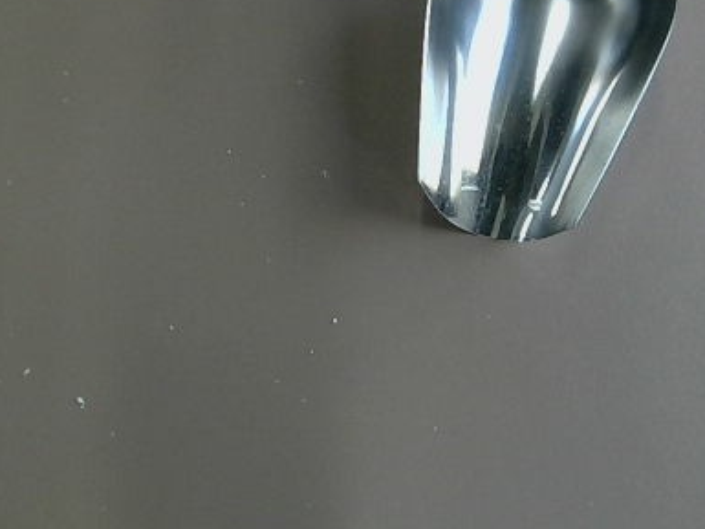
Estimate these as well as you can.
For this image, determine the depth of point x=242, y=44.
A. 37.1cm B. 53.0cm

A

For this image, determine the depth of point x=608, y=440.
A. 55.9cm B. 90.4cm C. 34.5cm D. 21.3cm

C

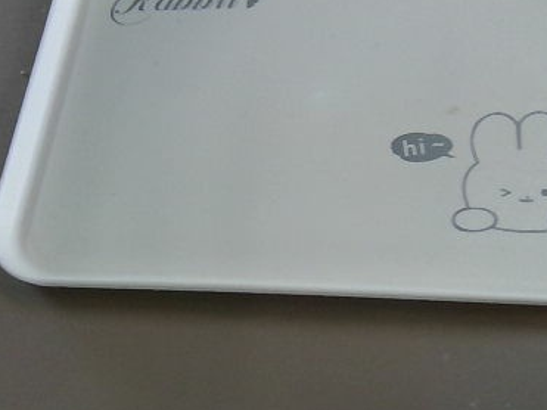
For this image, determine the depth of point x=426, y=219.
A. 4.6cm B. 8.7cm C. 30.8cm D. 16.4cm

C

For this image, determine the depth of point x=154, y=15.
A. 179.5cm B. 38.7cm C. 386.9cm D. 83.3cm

B

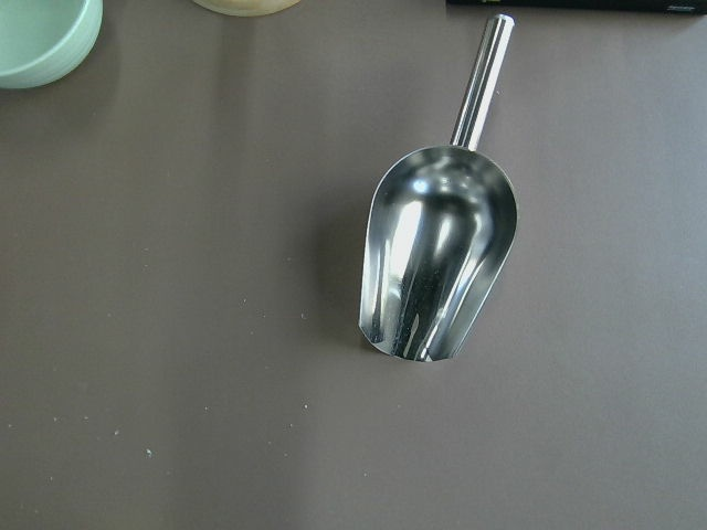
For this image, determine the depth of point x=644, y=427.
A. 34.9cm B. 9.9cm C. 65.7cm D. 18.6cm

A

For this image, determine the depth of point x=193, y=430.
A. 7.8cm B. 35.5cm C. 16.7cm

B

